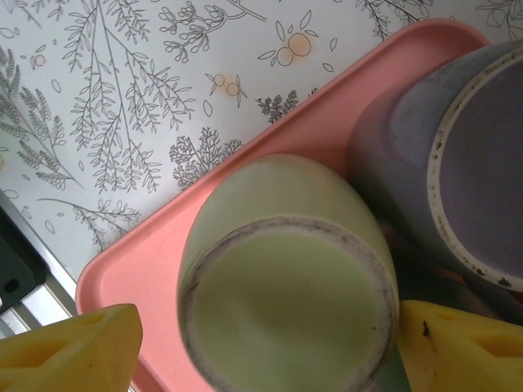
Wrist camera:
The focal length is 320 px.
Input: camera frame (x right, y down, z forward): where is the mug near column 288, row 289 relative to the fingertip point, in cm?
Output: (0.5, -1.1, -1.1)
